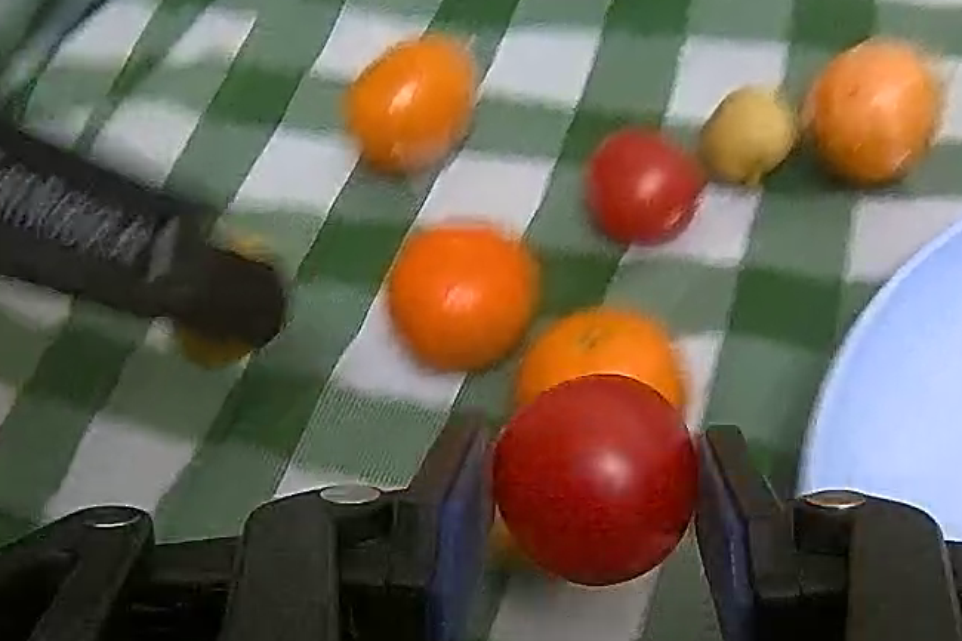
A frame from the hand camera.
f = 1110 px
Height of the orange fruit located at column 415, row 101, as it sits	26 millimetres
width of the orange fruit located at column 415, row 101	43 millimetres
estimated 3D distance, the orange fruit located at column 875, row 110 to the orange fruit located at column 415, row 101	131 millimetres
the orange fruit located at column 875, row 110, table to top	22 millimetres
